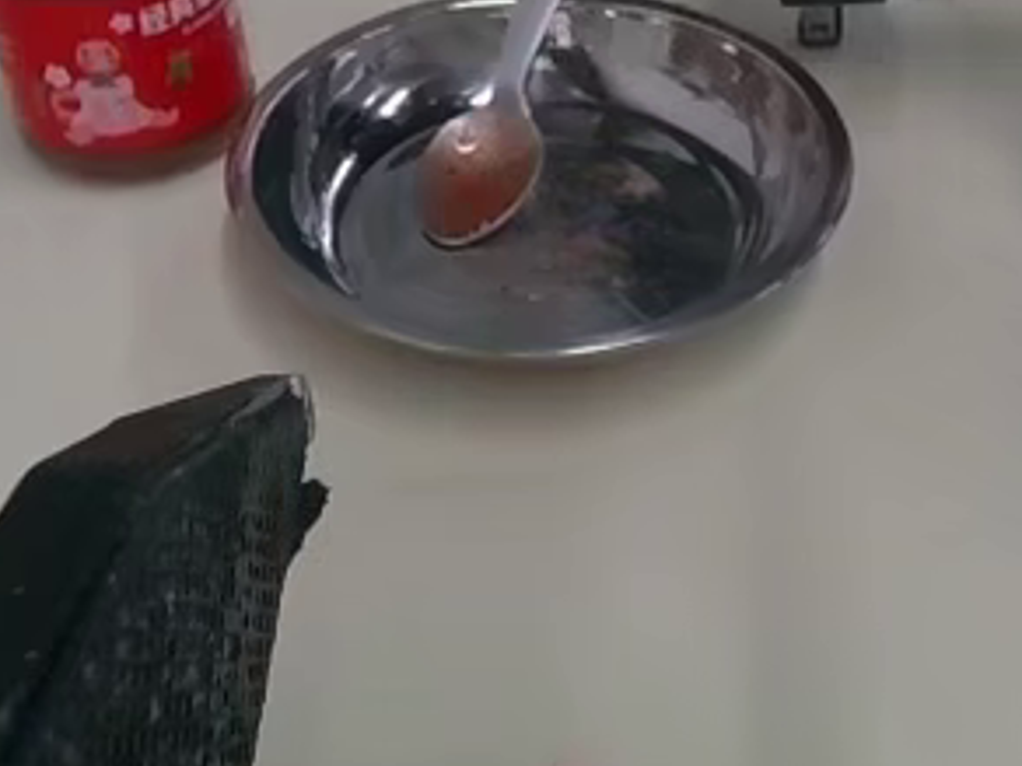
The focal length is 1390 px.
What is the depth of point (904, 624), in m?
0.247
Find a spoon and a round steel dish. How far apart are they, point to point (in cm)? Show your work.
Spoon: at (484, 155), depth ≈ 33.3 cm
Round steel dish: at (687, 197), depth ≈ 33.4 cm
Offset in the image plane ≈ 5.0 cm
Depth offset = 33.4 - 33.3 = 0.1 cm
Total distance = √(offset in the image plane² + depth offset²) = √(5.0² + 0.1²) = 5.0 cm
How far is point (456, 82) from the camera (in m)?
0.355
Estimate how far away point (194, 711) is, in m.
0.077
